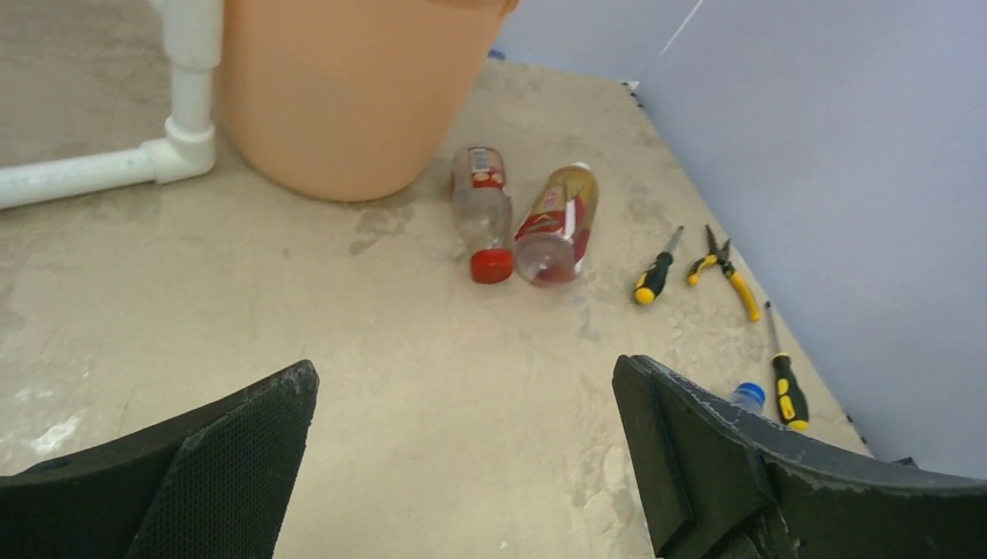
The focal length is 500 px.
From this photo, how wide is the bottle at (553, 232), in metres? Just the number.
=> 0.065
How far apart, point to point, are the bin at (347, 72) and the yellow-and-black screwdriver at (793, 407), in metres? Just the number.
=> 0.575
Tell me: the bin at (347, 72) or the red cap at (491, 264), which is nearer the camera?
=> bin
